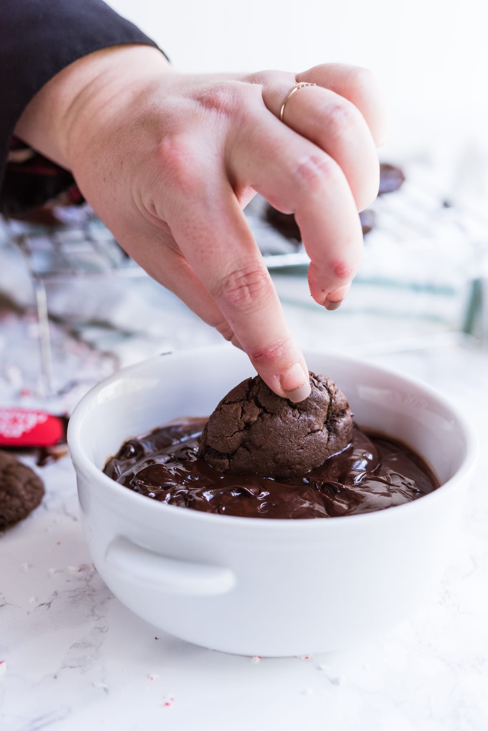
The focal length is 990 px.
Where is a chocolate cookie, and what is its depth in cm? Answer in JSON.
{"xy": [276, 430], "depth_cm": 37.5}
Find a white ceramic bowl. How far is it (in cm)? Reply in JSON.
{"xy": [264, 553], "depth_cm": 30.7}
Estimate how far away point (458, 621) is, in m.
0.37
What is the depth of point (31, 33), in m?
0.43
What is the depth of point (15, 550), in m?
0.41
